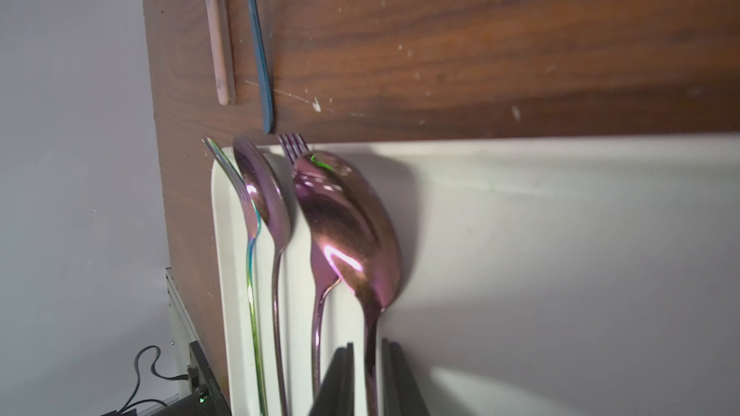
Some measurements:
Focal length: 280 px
[request] Which way should the camera turn, right or left, for the tray at <553, 253> to still be visible after whatever is at the centre of the current view has left the frame?
[reply] right
[request] Of the two upright gridlines in a rule-of-thirds overlay, which one, left or right, is closer to the tray at <553, 253>?
[reply] right
